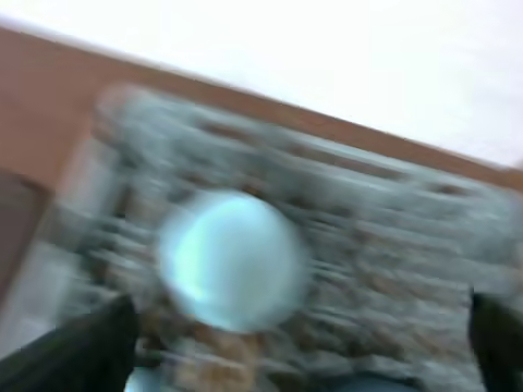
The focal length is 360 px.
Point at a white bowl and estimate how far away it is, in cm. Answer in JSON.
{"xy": [232, 259], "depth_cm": 28.0}
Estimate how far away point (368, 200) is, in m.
0.413
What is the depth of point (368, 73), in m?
0.484
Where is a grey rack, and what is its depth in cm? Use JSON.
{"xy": [388, 196], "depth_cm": 40.9}
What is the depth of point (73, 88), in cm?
43.6
